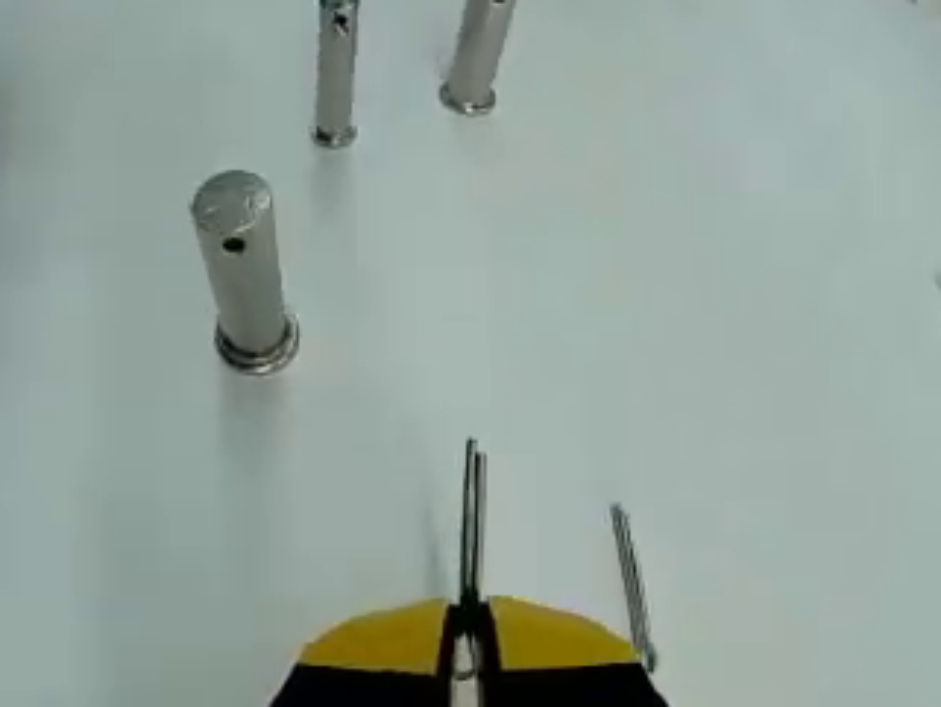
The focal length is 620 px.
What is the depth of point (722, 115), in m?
0.305
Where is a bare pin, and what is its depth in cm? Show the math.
Position in the image: (241, 271)
Edges: (208, 276), (280, 263)
Size in the image = sqrt((280 - 208)**2 + (276 - 263)**2) = 73 px
Physical size ~ 1.9 cm
Distance from the camera = focal length * physical size / size in the image = 620 * 1.9 / 73 = 16.1 cm
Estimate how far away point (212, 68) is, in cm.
25.9
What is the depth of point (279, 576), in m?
0.158
